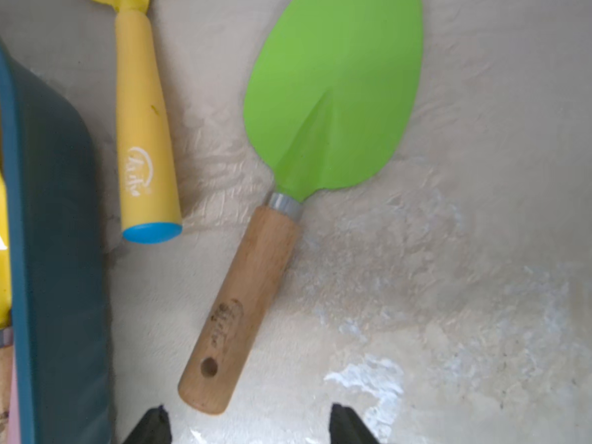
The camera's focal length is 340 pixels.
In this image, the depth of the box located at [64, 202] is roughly 12.8 cm.
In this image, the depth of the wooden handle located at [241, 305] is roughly 13.4 cm.
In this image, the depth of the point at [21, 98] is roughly 10.6 cm.
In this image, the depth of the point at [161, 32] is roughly 17.1 cm.
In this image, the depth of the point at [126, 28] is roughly 15.4 cm.
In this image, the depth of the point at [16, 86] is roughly 10.4 cm.
